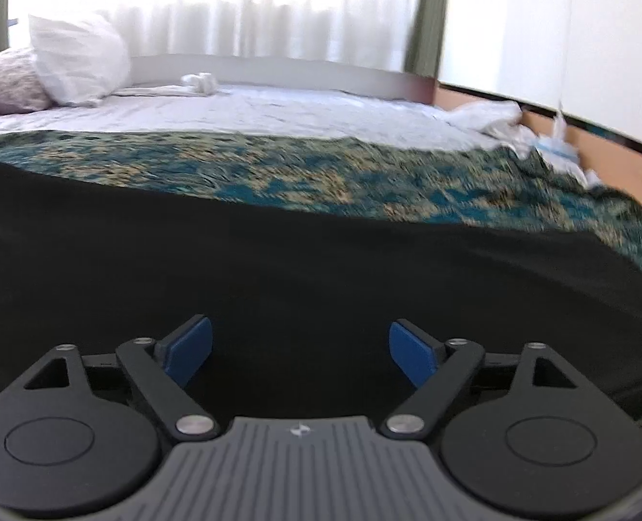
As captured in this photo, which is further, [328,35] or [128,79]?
[328,35]

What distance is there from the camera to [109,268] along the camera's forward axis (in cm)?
19.3

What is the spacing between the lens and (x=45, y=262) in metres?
0.18

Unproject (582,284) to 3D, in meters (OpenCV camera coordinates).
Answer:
(0.215, 0.024, 0.239)

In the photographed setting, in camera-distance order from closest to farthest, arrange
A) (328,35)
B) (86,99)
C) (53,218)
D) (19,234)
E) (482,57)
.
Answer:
(19,234), (53,218), (86,99), (482,57), (328,35)

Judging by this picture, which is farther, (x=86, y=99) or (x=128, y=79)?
(x=128, y=79)

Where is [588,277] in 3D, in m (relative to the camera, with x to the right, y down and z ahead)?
(0.232, 0.020, 0.249)

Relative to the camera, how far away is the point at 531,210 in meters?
0.38

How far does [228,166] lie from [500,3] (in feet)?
4.20

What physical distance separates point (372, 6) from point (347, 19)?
145 mm

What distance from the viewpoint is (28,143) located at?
0.43 m

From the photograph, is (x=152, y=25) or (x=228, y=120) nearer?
(x=228, y=120)

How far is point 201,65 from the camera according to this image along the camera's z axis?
1.40 m

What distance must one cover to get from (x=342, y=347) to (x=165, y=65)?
166.2cm

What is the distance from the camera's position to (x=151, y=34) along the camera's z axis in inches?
49.91

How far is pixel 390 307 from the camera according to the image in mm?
205

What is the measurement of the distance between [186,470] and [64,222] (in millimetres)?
260

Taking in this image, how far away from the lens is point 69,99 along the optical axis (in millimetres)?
790

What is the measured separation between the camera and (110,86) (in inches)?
39.03

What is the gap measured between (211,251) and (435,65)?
5.536ft

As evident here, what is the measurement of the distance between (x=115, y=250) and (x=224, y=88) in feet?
4.40

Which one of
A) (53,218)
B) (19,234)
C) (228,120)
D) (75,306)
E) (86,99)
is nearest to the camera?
(75,306)

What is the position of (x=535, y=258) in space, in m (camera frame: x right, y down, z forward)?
(0.189, 0.002, 0.276)
